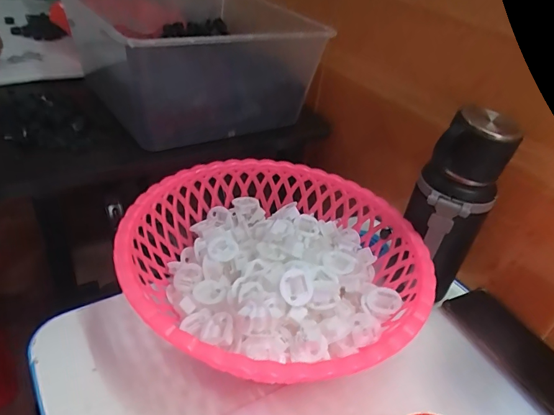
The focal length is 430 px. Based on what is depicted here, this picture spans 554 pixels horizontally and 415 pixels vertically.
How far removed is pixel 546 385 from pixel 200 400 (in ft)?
1.129

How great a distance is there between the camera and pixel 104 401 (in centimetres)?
37.1

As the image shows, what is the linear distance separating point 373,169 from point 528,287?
0.801 ft

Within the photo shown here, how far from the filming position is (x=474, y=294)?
522 mm

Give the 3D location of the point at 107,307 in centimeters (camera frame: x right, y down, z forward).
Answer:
(-17.8, 10.5, 44.8)

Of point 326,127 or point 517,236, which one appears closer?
point 517,236

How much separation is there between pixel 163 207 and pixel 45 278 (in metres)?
0.579

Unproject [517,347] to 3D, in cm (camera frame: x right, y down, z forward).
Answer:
(26.3, 15.3, 46.6)

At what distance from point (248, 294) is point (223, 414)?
10.6 cm

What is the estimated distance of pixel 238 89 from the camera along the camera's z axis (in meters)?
0.572

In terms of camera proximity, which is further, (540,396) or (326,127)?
(326,127)

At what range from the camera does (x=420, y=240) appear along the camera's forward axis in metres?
0.459

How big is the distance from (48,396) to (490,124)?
484mm

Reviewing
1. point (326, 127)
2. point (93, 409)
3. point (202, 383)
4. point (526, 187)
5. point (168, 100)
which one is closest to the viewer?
point (93, 409)

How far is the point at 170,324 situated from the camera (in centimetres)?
32.7

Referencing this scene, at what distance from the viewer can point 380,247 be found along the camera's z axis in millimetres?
506

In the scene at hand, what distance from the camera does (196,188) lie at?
0.518 m

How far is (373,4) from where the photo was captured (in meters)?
0.628

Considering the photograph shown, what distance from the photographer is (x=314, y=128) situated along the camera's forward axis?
0.627 metres

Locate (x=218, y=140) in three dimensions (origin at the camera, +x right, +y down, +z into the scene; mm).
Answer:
(-82, -95, 604)

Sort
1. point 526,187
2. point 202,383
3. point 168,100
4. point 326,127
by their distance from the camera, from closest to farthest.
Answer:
point 202,383
point 526,187
point 168,100
point 326,127

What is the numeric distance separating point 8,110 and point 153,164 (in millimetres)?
196

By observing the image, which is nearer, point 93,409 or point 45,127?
point 93,409
